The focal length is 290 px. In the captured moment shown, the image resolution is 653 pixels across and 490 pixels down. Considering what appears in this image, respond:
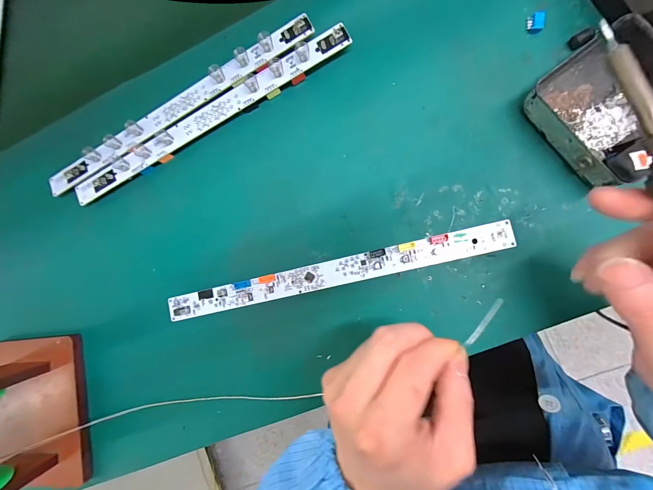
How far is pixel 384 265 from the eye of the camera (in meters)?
0.230

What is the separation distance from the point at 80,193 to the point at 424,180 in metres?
0.321

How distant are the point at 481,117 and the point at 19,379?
449 millimetres

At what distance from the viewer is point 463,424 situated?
0.162 meters

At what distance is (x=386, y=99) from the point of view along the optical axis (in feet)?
0.816

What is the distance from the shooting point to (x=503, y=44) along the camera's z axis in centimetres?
23.0

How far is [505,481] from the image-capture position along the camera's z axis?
0.231 meters

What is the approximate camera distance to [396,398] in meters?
0.148

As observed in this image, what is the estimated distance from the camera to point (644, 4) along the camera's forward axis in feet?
0.706

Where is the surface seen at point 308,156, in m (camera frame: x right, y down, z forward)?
(-0.017, -0.082, 0.266)

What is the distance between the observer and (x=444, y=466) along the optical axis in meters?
0.155

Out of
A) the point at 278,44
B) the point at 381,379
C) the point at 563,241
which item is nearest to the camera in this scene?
the point at 381,379

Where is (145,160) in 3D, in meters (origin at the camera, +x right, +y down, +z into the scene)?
(-0.168, -0.078, 0.267)

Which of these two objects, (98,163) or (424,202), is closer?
(424,202)

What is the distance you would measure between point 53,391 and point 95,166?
0.219 meters

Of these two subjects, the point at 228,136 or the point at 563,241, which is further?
the point at 228,136

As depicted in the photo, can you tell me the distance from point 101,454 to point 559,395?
0.506 m

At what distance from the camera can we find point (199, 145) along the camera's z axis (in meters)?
0.267

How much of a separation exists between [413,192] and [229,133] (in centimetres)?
17.4

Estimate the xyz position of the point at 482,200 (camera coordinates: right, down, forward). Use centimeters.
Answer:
(12.5, -3.6, 23.1)

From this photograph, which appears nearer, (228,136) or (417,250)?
(417,250)

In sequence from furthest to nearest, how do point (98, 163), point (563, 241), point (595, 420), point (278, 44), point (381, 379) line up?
1. point (595, 420)
2. point (98, 163)
3. point (278, 44)
4. point (563, 241)
5. point (381, 379)

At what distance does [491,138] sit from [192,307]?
0.944ft
